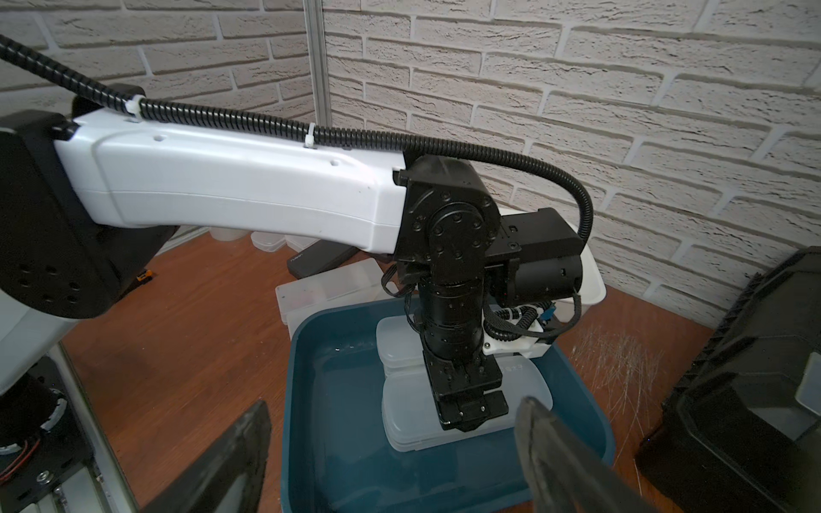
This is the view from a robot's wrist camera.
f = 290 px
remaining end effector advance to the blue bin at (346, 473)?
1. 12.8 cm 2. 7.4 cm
1.
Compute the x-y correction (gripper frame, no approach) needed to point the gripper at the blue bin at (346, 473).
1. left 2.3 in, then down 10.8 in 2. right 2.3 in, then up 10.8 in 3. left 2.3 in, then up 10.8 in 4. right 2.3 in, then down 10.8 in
1.
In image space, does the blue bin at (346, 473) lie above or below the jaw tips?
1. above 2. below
2.
